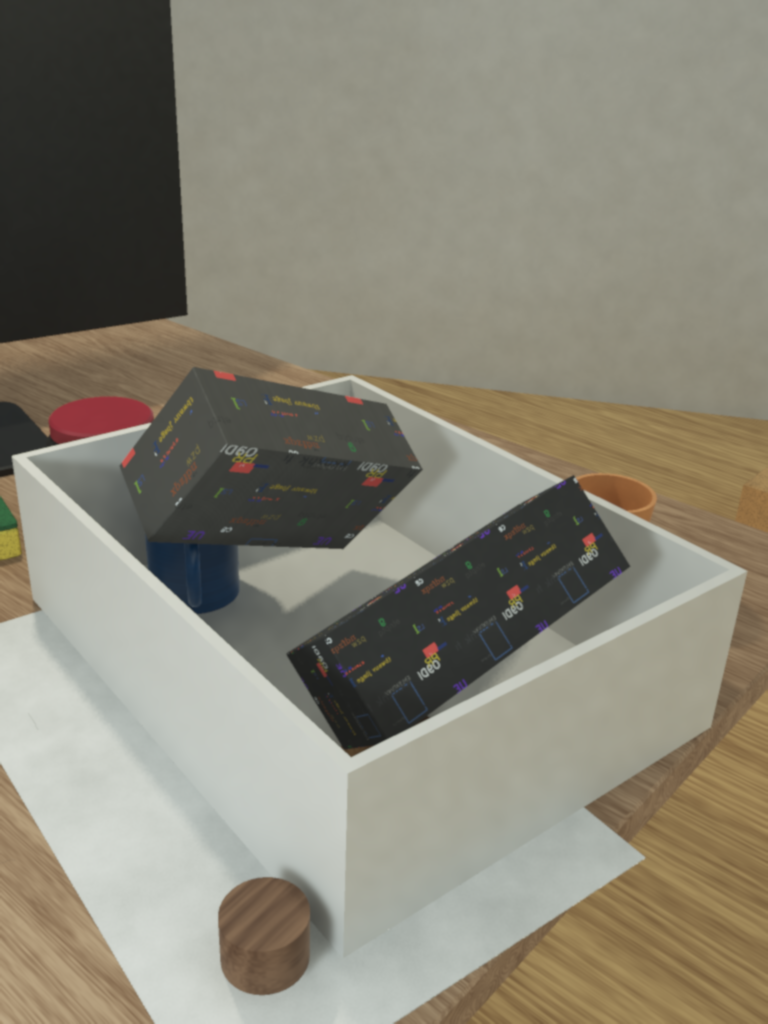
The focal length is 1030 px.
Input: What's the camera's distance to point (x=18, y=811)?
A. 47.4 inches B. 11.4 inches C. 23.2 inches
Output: C. 23.2 inches
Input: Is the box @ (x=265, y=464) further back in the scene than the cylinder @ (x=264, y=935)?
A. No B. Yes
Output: B. Yes
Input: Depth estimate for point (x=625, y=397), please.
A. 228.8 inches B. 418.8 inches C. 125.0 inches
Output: C. 125.0 inches
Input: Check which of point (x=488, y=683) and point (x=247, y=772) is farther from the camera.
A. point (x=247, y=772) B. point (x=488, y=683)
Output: B. point (x=488, y=683)
